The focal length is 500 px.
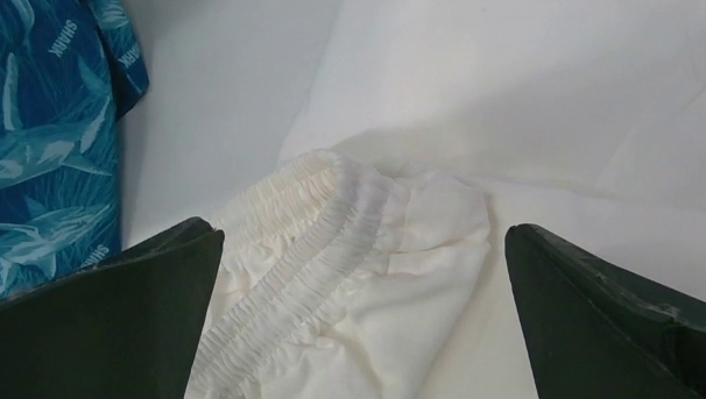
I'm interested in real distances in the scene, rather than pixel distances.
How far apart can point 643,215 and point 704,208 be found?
0.02m

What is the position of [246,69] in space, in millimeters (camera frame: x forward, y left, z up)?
(339, 72, 89)

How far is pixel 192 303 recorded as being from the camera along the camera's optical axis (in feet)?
0.43

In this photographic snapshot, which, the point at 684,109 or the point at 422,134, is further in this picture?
the point at 422,134

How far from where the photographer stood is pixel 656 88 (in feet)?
0.74

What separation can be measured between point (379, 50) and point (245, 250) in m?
0.14

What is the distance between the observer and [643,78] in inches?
9.03

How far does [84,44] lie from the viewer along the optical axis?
1.132 ft

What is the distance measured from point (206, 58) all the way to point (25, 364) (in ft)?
1.04

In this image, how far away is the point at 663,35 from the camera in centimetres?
22.6

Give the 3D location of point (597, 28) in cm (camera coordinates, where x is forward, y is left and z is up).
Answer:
(24.0, -12.2, 8.5)

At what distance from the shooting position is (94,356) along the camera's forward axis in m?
0.09

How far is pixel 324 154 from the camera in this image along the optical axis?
23.4 centimetres

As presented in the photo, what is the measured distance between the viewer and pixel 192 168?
35.5 cm

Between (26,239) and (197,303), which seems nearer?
(197,303)

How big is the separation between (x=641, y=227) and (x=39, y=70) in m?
0.36

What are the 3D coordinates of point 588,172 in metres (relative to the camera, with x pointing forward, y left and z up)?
(0.238, -0.114, 0.013)

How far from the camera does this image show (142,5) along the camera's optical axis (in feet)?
1.28

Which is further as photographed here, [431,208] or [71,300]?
[431,208]

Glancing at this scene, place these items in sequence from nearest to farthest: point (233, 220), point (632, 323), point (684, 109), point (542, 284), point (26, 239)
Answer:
point (632, 323), point (542, 284), point (684, 109), point (233, 220), point (26, 239)

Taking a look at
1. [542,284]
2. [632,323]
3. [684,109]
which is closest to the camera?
[632,323]

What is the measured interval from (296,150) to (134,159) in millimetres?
146
